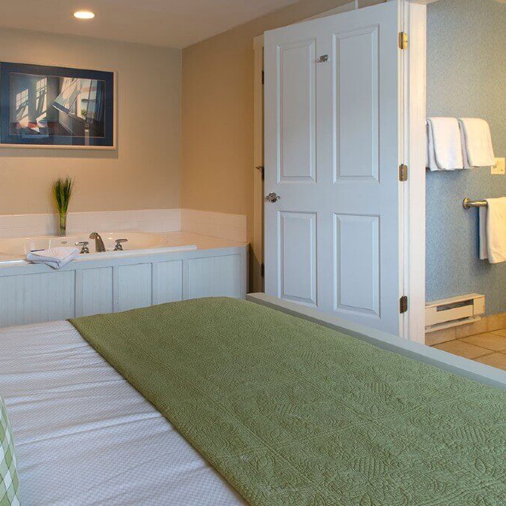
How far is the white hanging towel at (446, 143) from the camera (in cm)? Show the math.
Endpoints: (446, 116), (446, 170)
Actual span ≈ 30.6 cm
Span in pixels = 170 − 116 = 54 px
Focal length ≈ 620 px
Distance = focal length × actual span ÷ span in pixels = 620 × 30.6 ÷ 54 = 351.3 cm
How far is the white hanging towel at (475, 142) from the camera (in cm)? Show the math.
Endpoints: (473, 117), (481, 167)
Actual span ≈ 29.6 cm
Span in pixels = √((481 − 473)² + (167 − 117)²) = 51 px
Distance = focal length × actual span ÷ span in pixels = 620 × 29.6 ÷ 51 = 359.8 cm
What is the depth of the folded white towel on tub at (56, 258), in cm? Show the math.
Endpoints: (25, 259), (80, 252)
Actual span ≈ 30.7 cm
Span in pixels = √((80 − 25)² + (259 − 252)²) = 55 px
Distance = focal length × actual span ÷ span in pixels = 620 × 30.7 ÷ 55 = 346.1 cm
